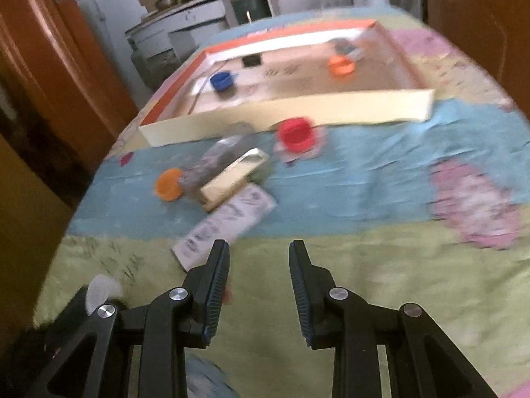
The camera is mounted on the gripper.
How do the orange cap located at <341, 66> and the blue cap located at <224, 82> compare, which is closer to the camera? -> orange cap
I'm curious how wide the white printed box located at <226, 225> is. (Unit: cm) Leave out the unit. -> 2.7
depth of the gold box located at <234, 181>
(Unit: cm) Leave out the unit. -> 17.9
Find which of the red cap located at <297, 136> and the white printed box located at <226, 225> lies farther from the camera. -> red cap
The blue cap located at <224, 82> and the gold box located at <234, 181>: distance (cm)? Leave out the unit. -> 17.0
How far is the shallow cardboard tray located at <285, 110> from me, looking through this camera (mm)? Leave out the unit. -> 204
